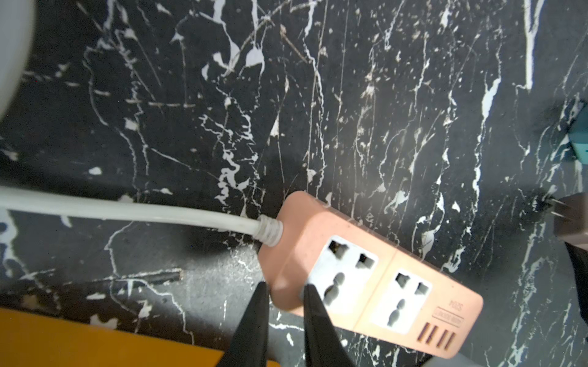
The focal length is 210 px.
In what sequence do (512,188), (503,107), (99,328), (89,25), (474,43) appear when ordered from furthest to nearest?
(512,188)
(503,107)
(474,43)
(99,328)
(89,25)

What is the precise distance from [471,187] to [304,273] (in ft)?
0.54

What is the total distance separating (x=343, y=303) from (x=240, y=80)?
114 millimetres

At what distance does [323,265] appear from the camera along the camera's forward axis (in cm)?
9.3

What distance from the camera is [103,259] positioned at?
0.320 feet

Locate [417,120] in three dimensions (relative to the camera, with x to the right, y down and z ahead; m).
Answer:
(0.087, -0.037, 0.137)

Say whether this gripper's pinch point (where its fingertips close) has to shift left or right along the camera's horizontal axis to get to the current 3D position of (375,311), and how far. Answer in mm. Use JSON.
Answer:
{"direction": "right", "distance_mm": 46}

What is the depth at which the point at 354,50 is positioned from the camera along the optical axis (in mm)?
115

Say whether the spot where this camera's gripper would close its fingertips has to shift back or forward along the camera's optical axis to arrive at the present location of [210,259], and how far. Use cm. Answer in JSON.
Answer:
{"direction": "forward", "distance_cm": 1.8}

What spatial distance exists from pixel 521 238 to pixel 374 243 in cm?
21.7

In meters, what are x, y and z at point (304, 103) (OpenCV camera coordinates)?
(0.009, -0.039, 0.112)

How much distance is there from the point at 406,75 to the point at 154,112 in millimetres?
142

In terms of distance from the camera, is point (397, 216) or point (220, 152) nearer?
point (220, 152)

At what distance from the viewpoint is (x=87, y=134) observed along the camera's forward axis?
8.7 centimetres

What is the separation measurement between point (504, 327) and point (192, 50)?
0.37m

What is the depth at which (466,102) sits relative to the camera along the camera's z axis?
14.7 cm

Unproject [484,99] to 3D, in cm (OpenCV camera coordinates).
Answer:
(14.5, -5.5, 15.1)

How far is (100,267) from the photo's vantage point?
0.10m

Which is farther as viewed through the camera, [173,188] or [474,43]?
[474,43]

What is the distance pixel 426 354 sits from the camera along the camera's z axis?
0.625ft

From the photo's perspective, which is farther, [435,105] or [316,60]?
[435,105]

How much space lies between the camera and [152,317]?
0.11 meters

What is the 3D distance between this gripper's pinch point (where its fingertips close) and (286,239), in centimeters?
2.4

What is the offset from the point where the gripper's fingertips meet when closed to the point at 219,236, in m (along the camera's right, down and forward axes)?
(-0.037, -0.022, 0.017)

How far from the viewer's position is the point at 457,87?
141 millimetres

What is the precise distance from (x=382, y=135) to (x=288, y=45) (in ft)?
0.25

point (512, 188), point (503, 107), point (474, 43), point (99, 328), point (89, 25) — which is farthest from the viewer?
point (512, 188)
